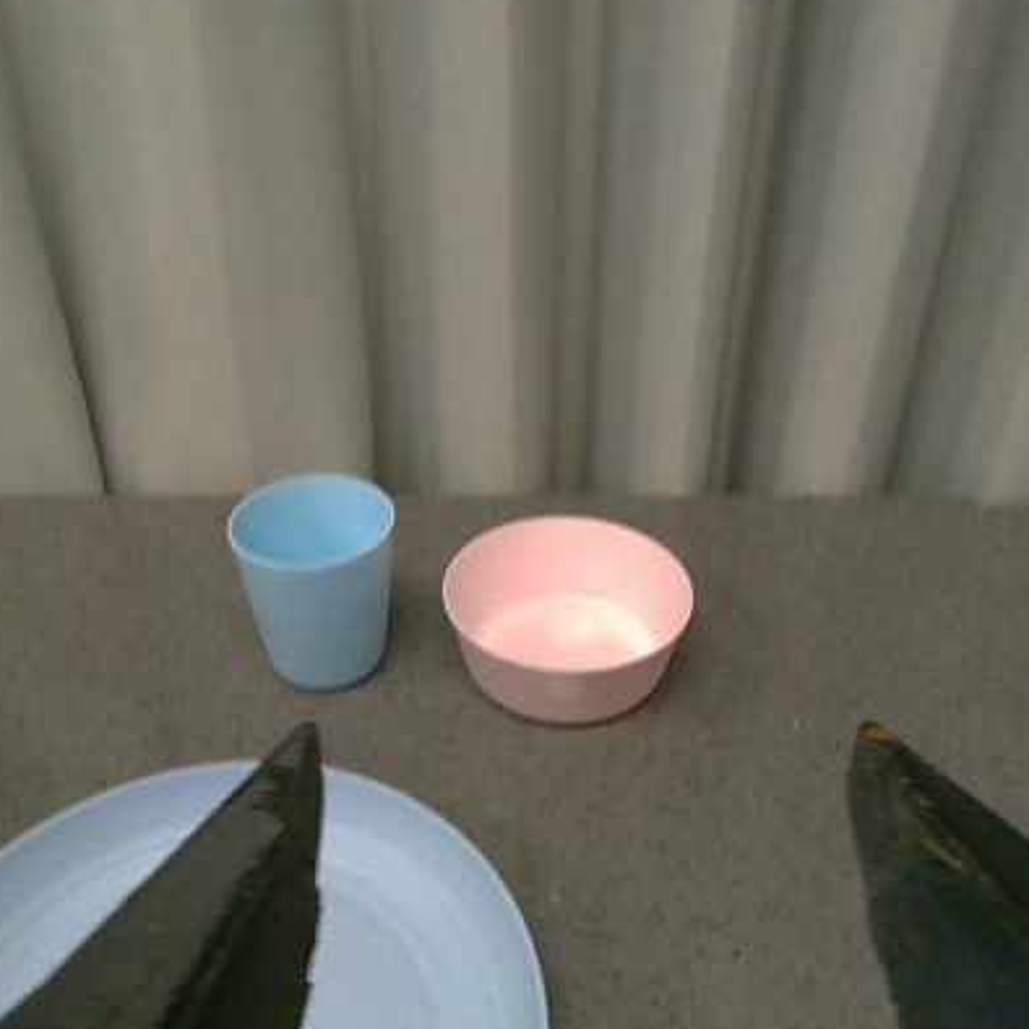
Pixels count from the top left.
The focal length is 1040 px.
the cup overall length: 4 inches
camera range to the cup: 18 inches
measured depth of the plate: 14 inches
